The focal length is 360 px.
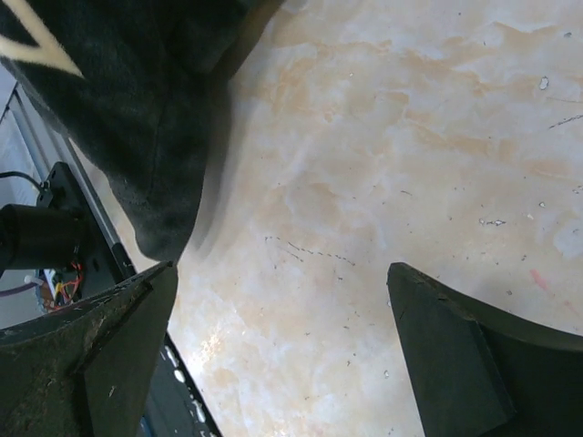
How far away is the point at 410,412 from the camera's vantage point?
188 mm

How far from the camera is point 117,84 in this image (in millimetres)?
204

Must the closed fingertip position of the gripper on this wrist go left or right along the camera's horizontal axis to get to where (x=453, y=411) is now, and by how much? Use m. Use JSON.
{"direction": "right", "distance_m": 0.047}

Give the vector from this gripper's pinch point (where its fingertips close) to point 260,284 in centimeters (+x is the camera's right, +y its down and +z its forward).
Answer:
(-1.8, 2.4, 10.2)

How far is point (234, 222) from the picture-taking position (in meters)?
0.269

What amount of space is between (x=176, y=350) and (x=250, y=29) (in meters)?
0.263

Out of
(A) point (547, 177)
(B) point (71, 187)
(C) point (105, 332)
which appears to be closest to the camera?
(C) point (105, 332)

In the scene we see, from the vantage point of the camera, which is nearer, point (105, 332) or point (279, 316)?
point (105, 332)

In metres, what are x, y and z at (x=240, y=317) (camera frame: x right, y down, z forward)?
(-0.036, 0.069, 0.257)

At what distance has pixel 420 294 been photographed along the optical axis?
4.56 inches

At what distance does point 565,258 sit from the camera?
0.158m

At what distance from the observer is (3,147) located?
539 mm

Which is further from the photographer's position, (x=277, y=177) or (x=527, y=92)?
(x=277, y=177)

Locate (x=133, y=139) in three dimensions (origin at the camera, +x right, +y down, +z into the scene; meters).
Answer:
(-0.099, -0.051, 0.223)

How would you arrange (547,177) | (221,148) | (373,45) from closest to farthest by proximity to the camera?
(547,177) < (373,45) < (221,148)

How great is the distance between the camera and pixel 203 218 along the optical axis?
28.8cm

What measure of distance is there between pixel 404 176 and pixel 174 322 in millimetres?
217

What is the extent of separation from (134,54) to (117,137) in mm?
50

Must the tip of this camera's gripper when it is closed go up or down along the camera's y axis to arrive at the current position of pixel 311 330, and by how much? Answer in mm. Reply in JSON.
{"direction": "down", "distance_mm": 49}

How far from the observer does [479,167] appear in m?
0.180

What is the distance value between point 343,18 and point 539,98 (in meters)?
0.129

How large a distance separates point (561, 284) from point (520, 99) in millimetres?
89

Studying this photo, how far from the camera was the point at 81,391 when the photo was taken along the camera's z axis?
81mm

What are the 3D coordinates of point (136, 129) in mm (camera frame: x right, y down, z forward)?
(-97, -57, 221)

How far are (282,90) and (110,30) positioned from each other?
11.2 cm

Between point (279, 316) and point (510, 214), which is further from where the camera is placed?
point (279, 316)

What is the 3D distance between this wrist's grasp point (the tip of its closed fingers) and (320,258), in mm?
80
